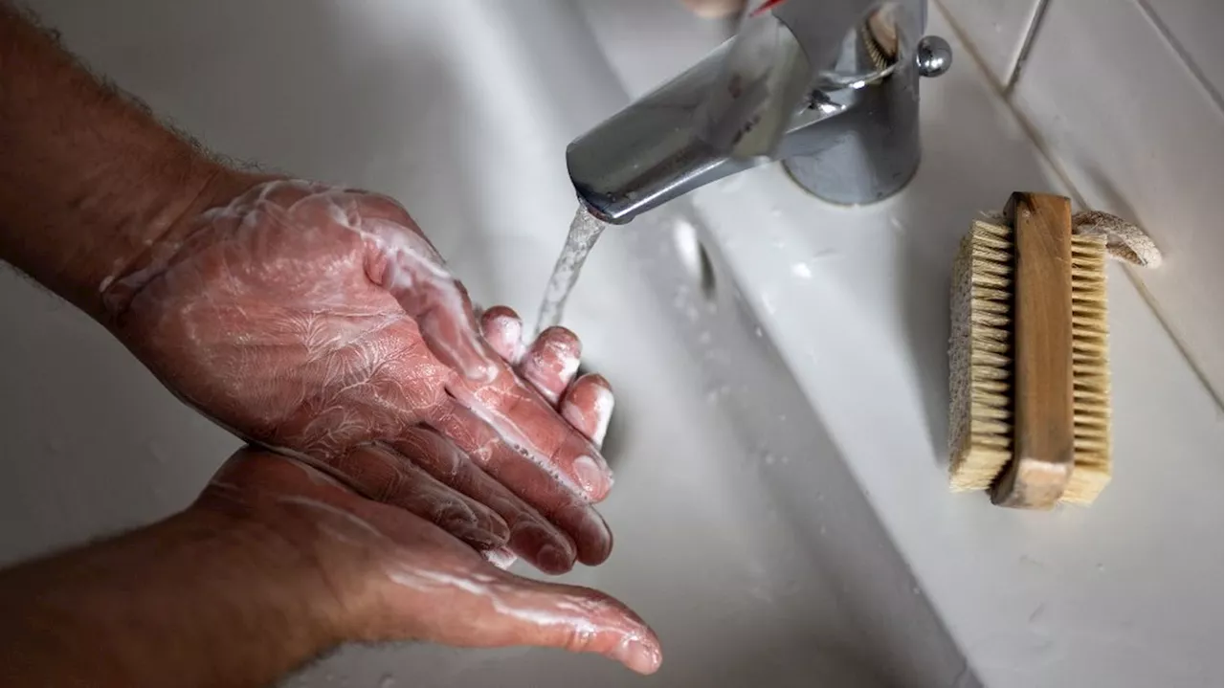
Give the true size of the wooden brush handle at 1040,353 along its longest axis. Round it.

9 cm.

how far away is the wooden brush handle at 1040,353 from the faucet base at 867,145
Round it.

8 cm.

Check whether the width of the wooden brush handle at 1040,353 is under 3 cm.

Yep.

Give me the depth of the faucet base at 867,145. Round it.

45 cm.

